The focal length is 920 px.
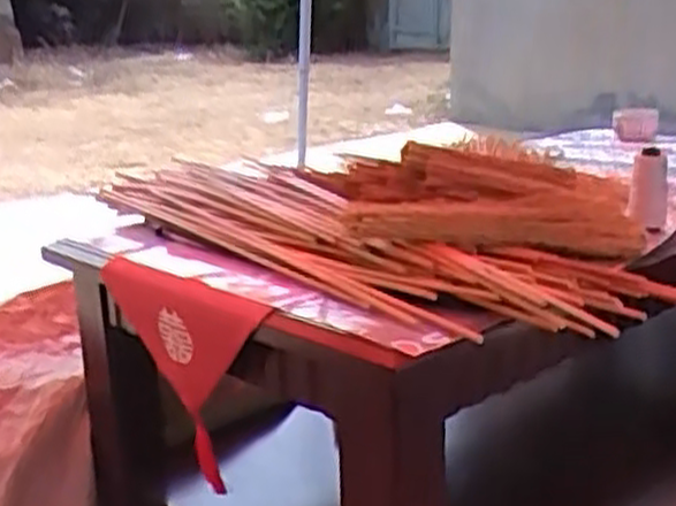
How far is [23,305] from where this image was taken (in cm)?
159.0

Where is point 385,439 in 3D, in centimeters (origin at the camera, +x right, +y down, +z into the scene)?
(5.0, 19.6, 96.2)

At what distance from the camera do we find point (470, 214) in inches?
43.39

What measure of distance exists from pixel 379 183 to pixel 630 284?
34.0 cm

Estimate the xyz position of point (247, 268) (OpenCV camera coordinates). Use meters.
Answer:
(-0.116, 0.020, 1.169)

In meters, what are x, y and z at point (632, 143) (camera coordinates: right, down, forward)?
(0.680, -0.254, 2.120)

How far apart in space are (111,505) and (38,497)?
4.17 inches

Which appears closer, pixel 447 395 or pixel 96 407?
pixel 447 395

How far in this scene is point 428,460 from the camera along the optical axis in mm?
986

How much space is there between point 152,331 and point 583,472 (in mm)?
783

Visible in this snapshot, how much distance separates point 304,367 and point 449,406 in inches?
6.25

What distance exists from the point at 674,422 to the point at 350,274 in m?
0.742

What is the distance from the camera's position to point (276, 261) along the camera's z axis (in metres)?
1.127

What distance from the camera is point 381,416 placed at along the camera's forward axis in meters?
0.934

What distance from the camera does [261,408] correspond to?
1.533 meters

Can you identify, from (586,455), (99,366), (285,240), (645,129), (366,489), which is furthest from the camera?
(645,129)

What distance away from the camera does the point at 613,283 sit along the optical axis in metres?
1.010

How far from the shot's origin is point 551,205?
44.44 inches

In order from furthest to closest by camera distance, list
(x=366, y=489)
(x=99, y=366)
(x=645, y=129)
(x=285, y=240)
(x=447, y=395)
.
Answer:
(x=645, y=129)
(x=99, y=366)
(x=285, y=240)
(x=366, y=489)
(x=447, y=395)

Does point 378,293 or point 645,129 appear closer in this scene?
point 378,293

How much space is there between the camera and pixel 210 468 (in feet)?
4.085

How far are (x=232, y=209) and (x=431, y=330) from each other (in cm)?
46.7

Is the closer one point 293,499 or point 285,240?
point 285,240
